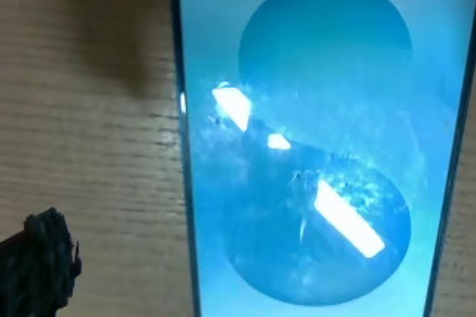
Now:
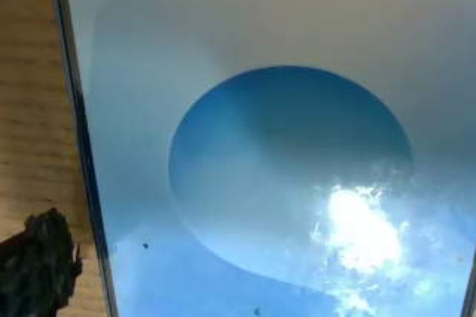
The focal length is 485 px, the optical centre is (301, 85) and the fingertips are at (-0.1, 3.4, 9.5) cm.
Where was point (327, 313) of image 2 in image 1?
[351, 174]
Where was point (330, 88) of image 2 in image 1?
out of view
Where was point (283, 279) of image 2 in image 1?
[318, 146]
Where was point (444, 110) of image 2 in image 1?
[431, 9]
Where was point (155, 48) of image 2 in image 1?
out of view
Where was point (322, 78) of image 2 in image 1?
out of view
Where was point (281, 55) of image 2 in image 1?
out of view
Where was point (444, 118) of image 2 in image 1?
[431, 14]
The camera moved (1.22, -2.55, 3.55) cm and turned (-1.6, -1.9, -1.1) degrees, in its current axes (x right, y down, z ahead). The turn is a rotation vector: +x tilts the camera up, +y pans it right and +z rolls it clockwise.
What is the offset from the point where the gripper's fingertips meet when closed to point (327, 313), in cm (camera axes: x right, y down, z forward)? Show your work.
Same point in image 1: (351, 174)
Lens distortion: small
Corrected for the turn = (351, 174) rotated by (1.6, 1.9, 1.1) degrees = (365, 161)
Parallax in y = 161 - 313 = -152 px
Pixels from centre = 161 - 85 = 76 px
Depth = (focal length × move down - pixels from centre × move ahead) / parallax = (485 × (-2.55) - 76 × 3.55) / (-152) = (-1236.75 - 269.8) / (-152) = -1506.55 / (-152) = 9.9 cm
Right of the camera = (x - centre x) × depth / focal length = (327 - 301) × 9.9 / 485 = 0.5 cm
Down from the camera = (y - centre y) × depth / focal length = (313 - 85) × 9.9 / 485 = 4.7 cm
Offset = (right, down, depth) - fingertips = (0.5, 4.7, 9.9) - (-0.1, 3.4, 9.5) = (0.6, 1.3, 0.4) cm
Between the fingers? maybe
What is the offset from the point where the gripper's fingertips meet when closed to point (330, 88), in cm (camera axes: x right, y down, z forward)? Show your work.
Same point in image 1: out of view, so can't triangulate
Estimated depth ≈ 8.0 cm
Right of the camera = (x - centre x) × depth / focal length = (330 - 301) × 8.0 / 485 = 0.5 cm
Down from the camera = (y - centre y) × depth / focal length = (88 - 85) × 8.0 / 485 = 0.0 cm
Offset = (right, down, depth) - fingertips = (0.5, 0.0, 8.0) - (-0.1, 3.4, 9.5) = (0.6, -3.4, -1.5) cm
Between the fingers? no
